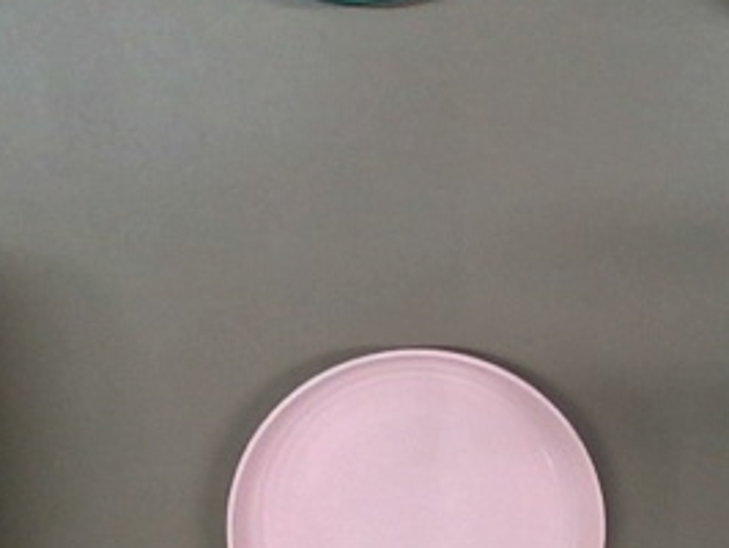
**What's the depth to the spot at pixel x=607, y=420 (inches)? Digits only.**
22.4

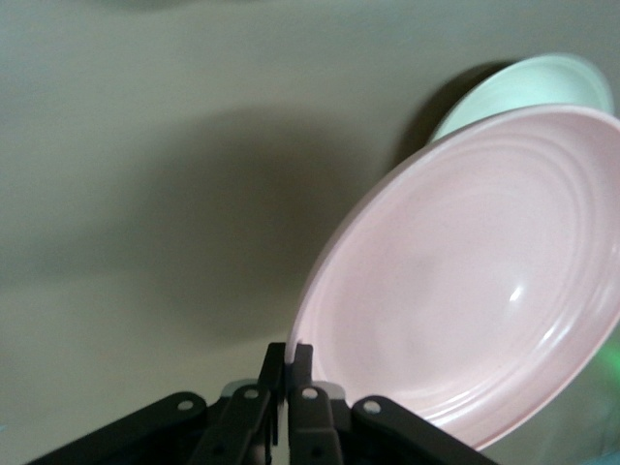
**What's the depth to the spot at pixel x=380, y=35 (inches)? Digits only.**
10.4

